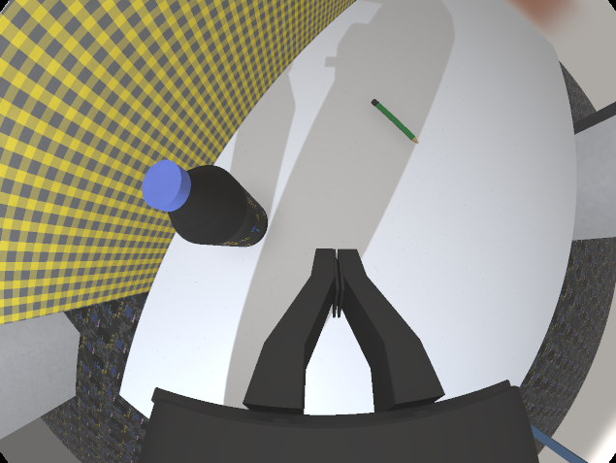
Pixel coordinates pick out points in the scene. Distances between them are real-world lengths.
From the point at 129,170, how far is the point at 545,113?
1167 mm

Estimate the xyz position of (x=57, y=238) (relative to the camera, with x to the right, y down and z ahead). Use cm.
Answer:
(-55.0, 1.4, 30.7)

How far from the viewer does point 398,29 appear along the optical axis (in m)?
0.371

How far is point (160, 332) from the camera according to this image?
1.031 feet

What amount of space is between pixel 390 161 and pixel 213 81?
1.902ft

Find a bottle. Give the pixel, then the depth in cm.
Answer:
[205, 204], 15.2 cm

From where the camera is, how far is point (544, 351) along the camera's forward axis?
1.155 metres

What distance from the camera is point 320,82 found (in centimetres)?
35.2

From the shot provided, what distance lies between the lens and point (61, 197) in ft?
0.945

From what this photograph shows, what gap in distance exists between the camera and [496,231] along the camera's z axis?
33.7 cm

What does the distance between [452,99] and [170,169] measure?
49.4 cm

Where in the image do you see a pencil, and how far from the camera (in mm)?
(394, 120), 339 mm

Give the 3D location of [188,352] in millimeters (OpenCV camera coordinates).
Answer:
(-193, 196, 313)

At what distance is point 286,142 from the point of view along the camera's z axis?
1.120ft

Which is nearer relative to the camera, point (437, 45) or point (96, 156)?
point (96, 156)

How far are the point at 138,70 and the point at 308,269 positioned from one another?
0.525m

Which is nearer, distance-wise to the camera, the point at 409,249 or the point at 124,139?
the point at 409,249

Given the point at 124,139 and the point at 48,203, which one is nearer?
the point at 48,203

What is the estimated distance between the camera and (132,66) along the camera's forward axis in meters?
0.298
